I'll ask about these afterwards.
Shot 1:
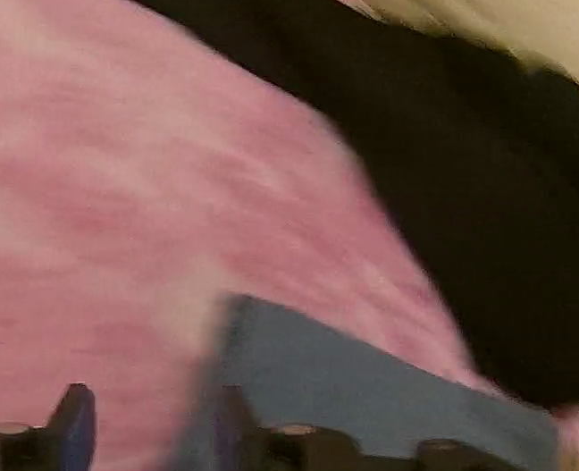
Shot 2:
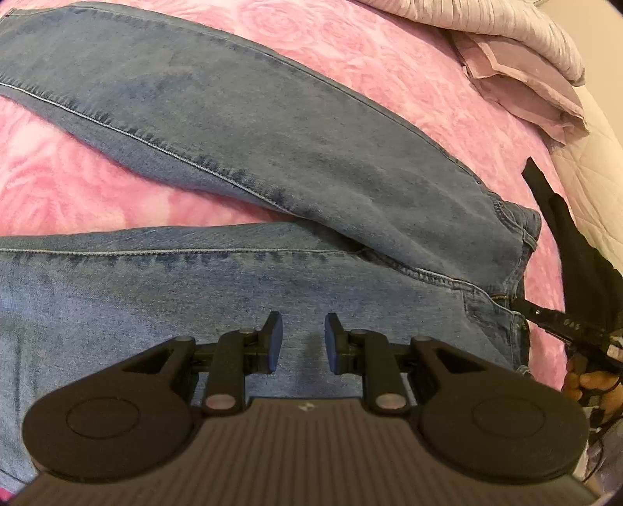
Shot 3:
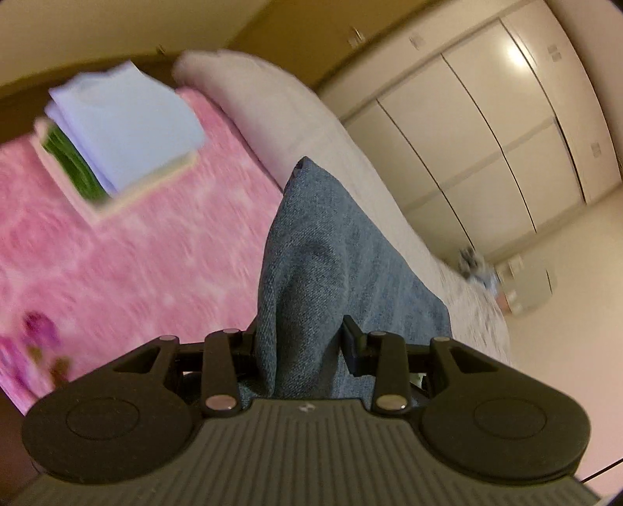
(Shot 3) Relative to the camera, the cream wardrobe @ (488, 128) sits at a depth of 173.6 cm.
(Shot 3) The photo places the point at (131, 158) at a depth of 37.6 cm.
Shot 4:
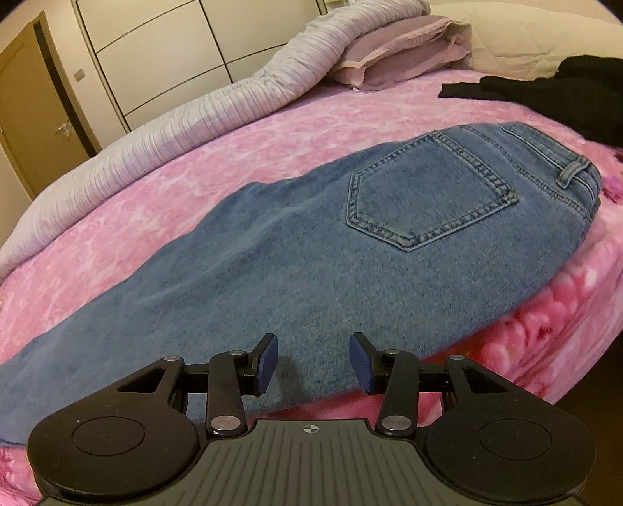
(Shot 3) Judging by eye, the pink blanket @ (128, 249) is 44.8 cm from the camera.
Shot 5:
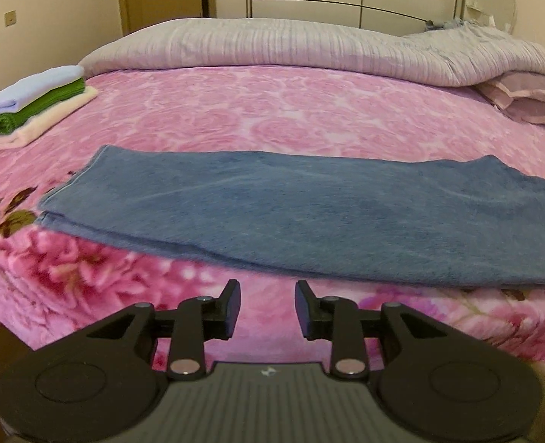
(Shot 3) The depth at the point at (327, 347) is 12.0 cm.
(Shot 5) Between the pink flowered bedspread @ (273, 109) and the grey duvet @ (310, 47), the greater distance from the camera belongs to the grey duvet.
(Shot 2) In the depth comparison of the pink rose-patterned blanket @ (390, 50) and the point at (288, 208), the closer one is the point at (288, 208).
